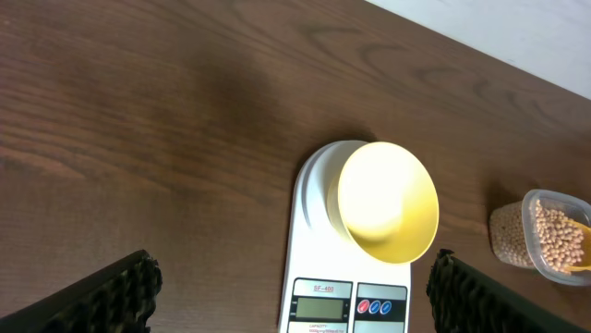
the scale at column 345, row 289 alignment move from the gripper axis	right by 5.1 cm / down by 18.1 cm
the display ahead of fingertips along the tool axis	13.5 cm
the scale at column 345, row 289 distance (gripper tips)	24.3 cm
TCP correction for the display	right by 1.8 cm / down by 18.6 cm
